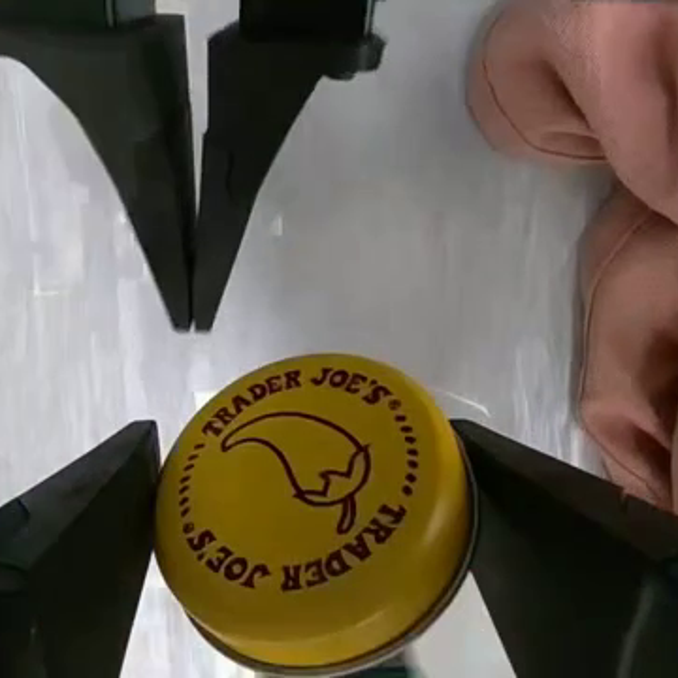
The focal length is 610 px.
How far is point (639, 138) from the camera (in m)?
0.186
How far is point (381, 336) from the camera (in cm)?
22.8
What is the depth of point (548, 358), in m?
0.228
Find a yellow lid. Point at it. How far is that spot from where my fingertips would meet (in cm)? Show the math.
Where the fingertips would meet: at (312, 445), depth: about 10.9 cm
Yellow lid: at (315, 498), depth: about 8.4 cm
Forward = object depth - fingertip depth = 8.4 - 10.9 = -2.5 cm
Right of the fingertips: about -0.2 cm
Down from the fingertips: about 0.3 cm
Total distance = sqrt(forward^2 + right^2 + down^2) = sqrt((-2.5)^2 + (-0.2)^2 + 0.3^2) = 2.5 cm
